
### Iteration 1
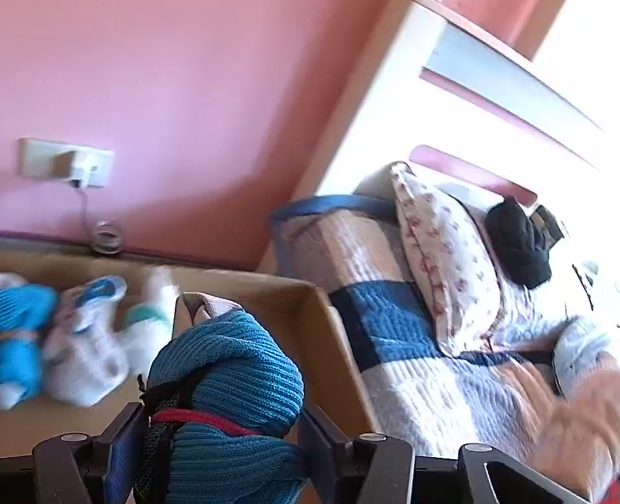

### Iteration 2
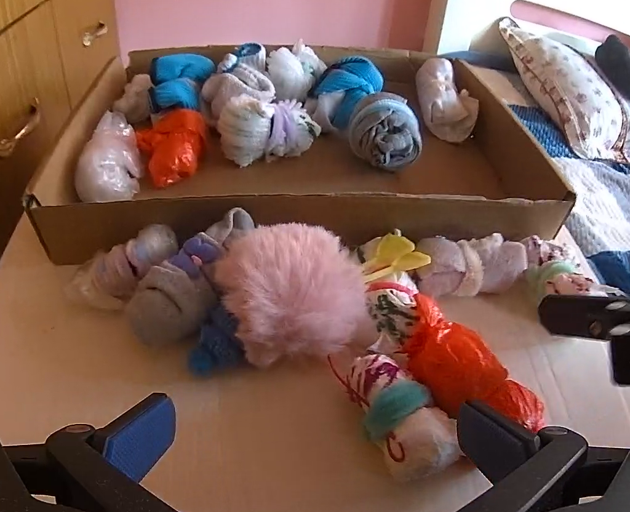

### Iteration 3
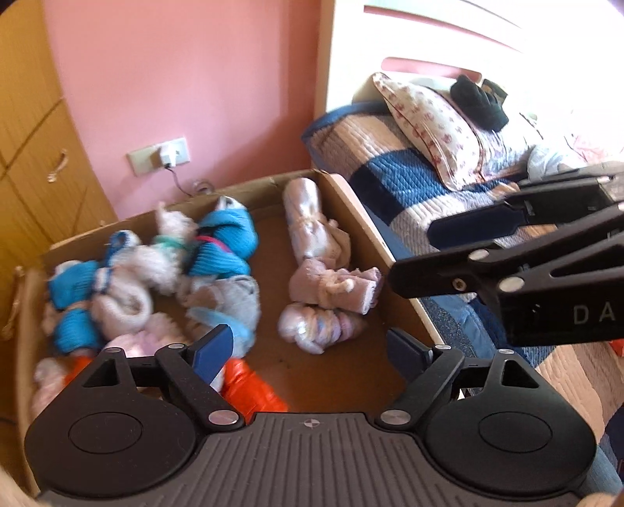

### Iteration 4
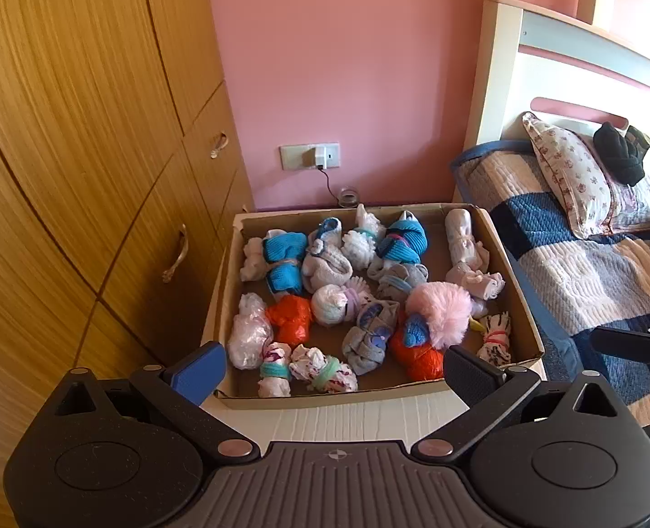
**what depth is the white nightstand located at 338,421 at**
It's about 0.298 meters away.

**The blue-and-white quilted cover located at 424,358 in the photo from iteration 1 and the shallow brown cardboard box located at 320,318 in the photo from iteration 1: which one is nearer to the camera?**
The shallow brown cardboard box.

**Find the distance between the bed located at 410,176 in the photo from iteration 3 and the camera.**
That's 0.549 meters.

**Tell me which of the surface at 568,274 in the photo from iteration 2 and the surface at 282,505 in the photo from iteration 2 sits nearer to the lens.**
The surface at 282,505 in the photo from iteration 2 is closest.

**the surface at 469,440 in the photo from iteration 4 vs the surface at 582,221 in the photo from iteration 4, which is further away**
The more distant is the surface at 582,221 in the photo from iteration 4.

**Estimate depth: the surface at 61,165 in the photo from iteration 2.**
0.246 meters from the camera.

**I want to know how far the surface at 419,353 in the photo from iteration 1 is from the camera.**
Its depth is about 0.743 meters.

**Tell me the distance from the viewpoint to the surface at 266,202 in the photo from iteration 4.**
The surface at 266,202 in the photo from iteration 4 sits about 1.072 meters away.

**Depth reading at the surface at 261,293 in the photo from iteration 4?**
Close to 0.388 meters.

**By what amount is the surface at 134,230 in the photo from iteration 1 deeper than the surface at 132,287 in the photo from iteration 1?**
The surface at 134,230 in the photo from iteration 1 is farther by 0.602 meters.

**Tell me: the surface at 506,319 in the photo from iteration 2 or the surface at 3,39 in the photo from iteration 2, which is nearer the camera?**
Closer: the surface at 506,319 in the photo from iteration 2

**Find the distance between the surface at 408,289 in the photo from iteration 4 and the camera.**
Roughly 0.333 meters from the viewpoint.

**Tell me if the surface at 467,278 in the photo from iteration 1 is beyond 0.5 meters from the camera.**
yes

